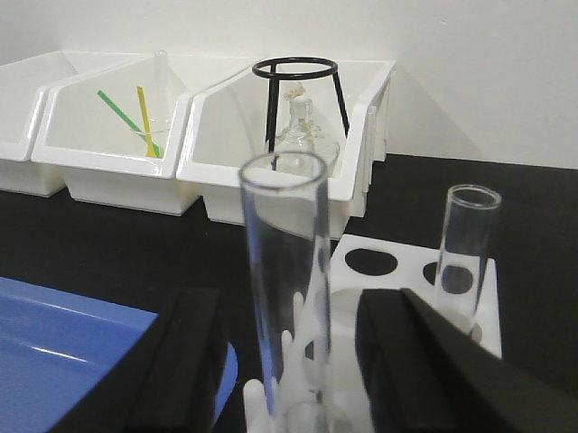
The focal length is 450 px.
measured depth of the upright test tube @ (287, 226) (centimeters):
10.0
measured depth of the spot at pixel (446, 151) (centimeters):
53.6
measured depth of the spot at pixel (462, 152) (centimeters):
53.0
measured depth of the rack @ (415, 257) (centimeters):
20.2
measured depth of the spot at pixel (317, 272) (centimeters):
11.0
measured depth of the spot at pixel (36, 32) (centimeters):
64.3
